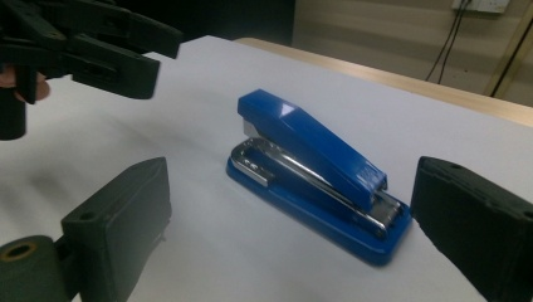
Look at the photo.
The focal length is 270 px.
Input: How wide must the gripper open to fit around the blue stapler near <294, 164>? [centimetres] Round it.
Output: 6
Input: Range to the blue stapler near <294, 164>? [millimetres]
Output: 185
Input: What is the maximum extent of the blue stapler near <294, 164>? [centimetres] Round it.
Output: 13
